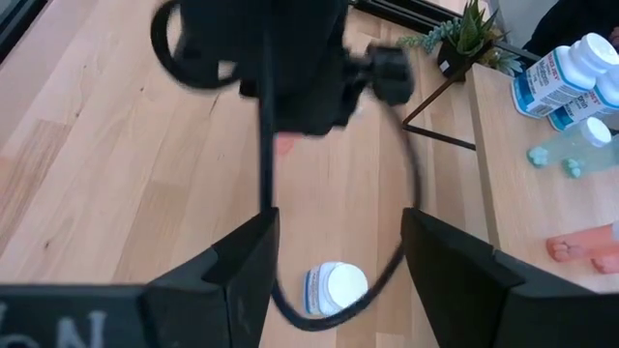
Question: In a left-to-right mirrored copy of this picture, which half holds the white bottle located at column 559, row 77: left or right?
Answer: Left

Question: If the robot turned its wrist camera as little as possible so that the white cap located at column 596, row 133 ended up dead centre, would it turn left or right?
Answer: Right

